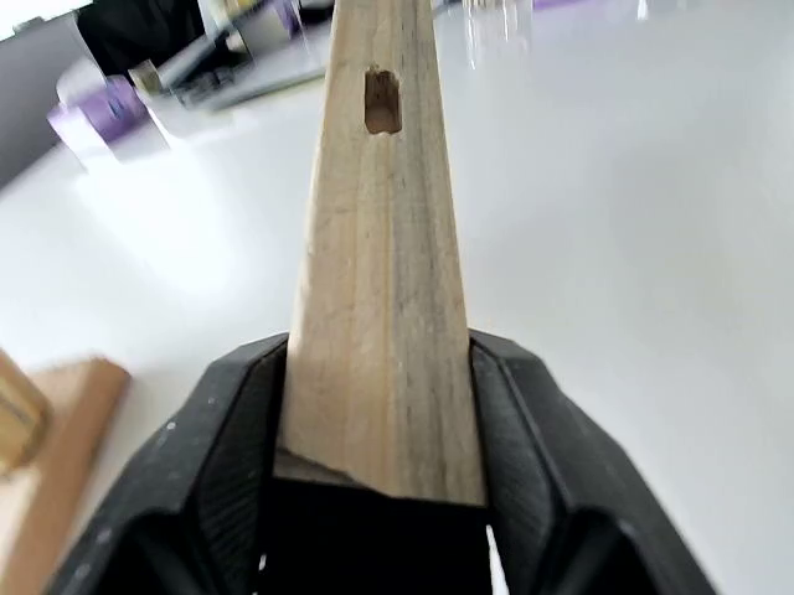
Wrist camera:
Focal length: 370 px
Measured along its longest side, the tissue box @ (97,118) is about 147 millimetres.
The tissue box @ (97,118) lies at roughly 610 millimetres from the camera.
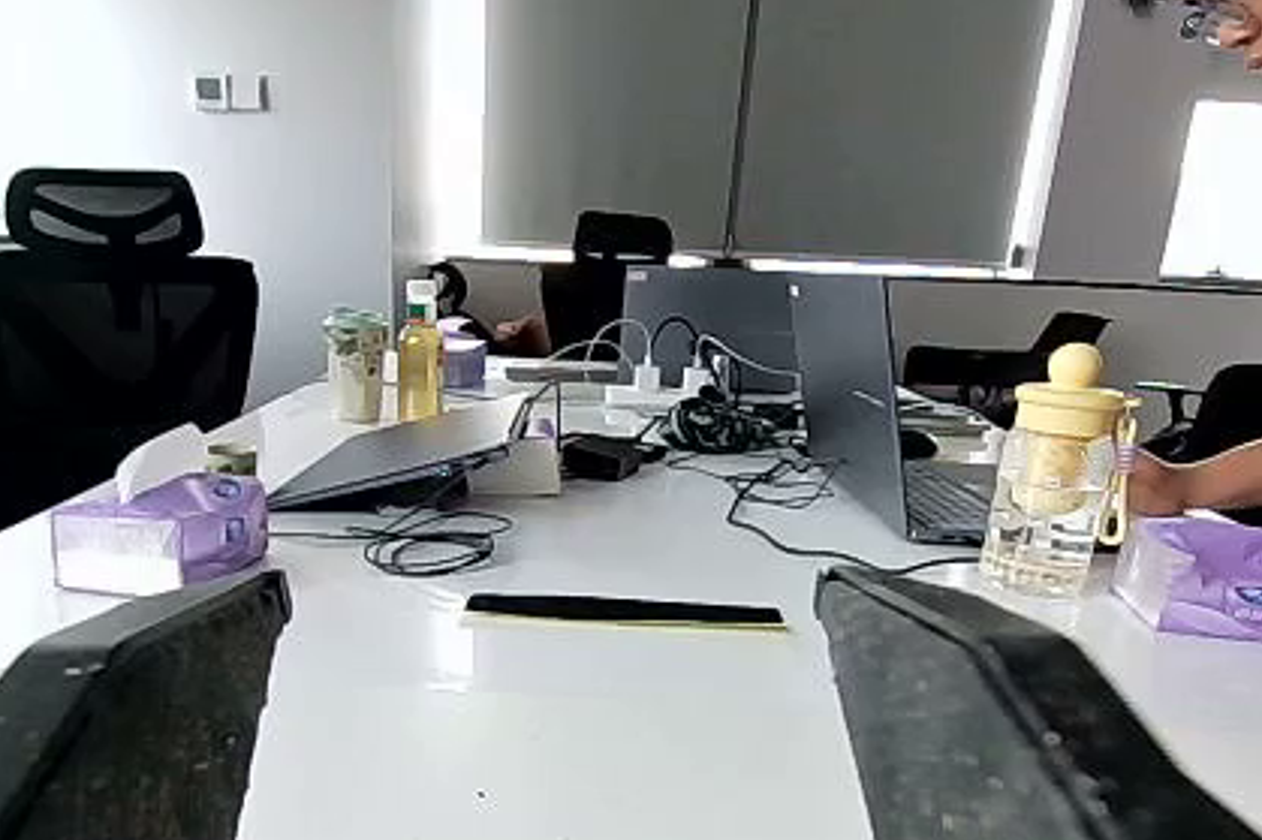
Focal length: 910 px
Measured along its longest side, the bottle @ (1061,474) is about 181 millimetres.
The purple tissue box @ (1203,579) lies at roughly 619 millimetres from the camera.
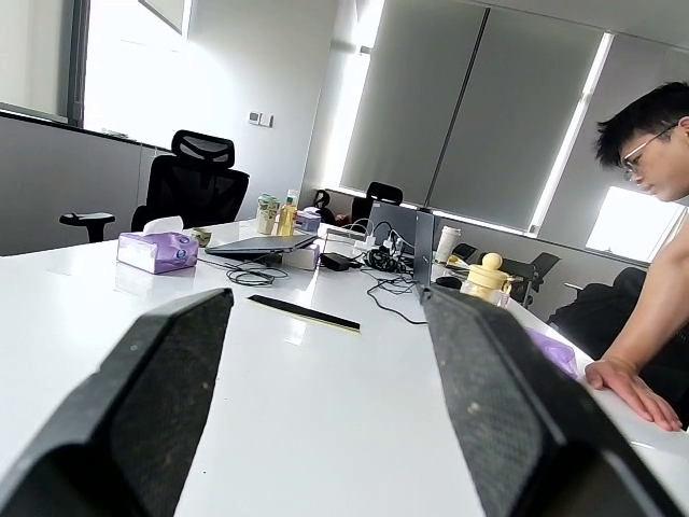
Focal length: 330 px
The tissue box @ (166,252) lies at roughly 633 millimetres from the camera.
